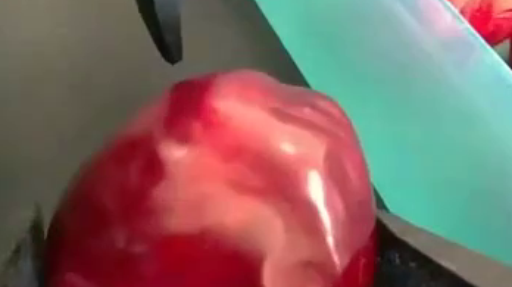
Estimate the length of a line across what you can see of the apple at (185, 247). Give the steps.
Physical span: about 6.5 cm
Endpoints: (46, 247), (374, 247)
Span in the image = 374 - 46 = 328 px
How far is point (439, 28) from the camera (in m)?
0.128
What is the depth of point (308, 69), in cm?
19.3
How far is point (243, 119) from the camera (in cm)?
9.3
